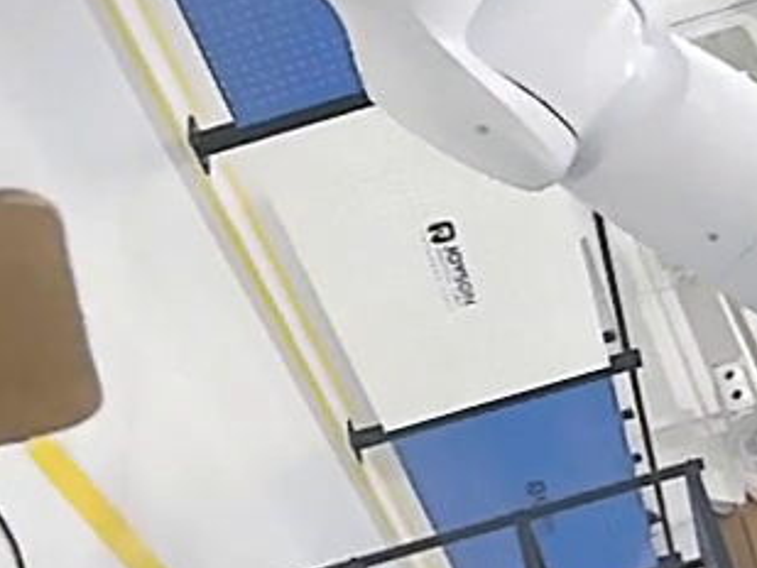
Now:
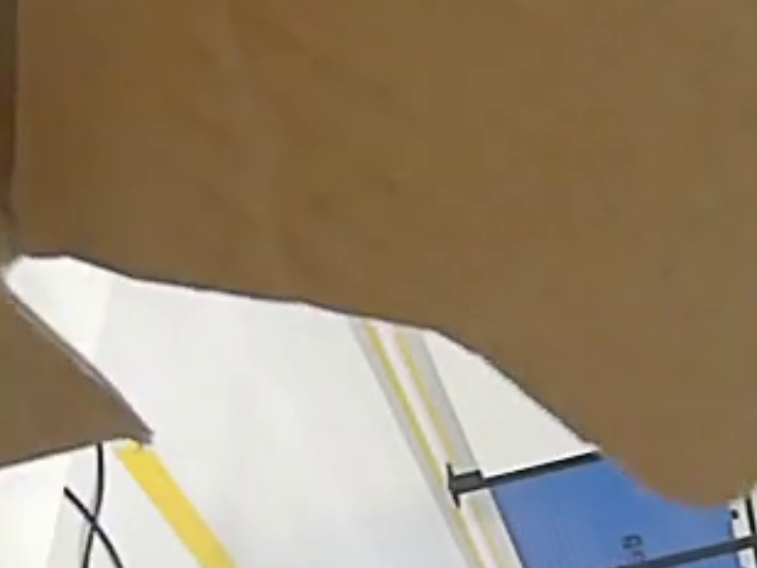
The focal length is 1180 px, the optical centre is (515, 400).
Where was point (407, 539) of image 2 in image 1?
[309, 495]
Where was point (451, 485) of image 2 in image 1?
[353, 441]
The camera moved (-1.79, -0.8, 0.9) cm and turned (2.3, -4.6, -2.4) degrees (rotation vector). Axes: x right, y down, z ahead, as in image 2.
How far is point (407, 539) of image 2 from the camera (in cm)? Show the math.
Same point in image 1: (309, 495)
Lens distortion: small
Corrected for the turn = (309, 495) rotated by (-2.3, 4.6, 2.4) degrees = (400, 535)
Shift in x = 400 - 407 = -7 px, too small to triangulate
Estimated depth ≈ 353.1 cm
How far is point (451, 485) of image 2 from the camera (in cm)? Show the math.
Same point in image 1: (353, 441)
Lens distortion: small
Corrected for the turn = (353, 441) rotated by (-2.3, 4.6, 2.4) degrees = (446, 483)
Shift in x = 446 - 451 = -5 px, too small to triangulate
Estimated depth ≈ 408.2 cm
